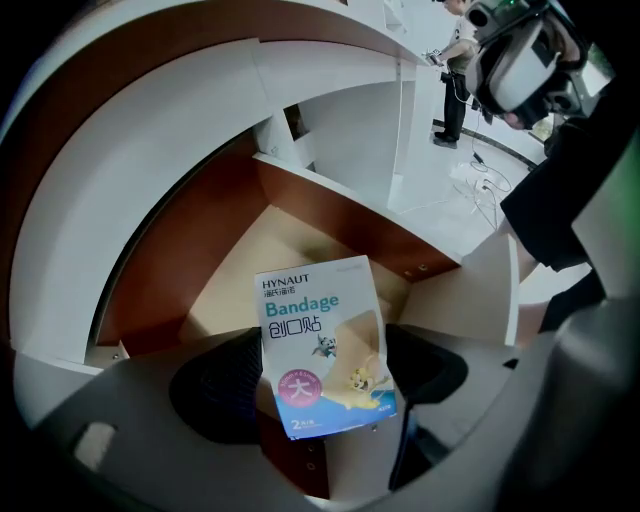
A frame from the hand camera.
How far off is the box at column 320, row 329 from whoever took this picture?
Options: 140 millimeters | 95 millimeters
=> 95 millimeters
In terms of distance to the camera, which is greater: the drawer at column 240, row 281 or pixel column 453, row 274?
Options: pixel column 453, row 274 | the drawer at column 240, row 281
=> the drawer at column 240, row 281
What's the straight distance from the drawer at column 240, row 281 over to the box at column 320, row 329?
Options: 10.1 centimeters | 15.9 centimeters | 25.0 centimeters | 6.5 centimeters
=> 15.9 centimeters
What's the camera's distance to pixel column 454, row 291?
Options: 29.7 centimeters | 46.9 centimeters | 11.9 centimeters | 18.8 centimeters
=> 11.9 centimeters
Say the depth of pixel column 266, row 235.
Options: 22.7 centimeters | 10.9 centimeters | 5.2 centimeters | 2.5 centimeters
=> 22.7 centimeters
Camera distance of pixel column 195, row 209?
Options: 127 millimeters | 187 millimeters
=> 127 millimeters
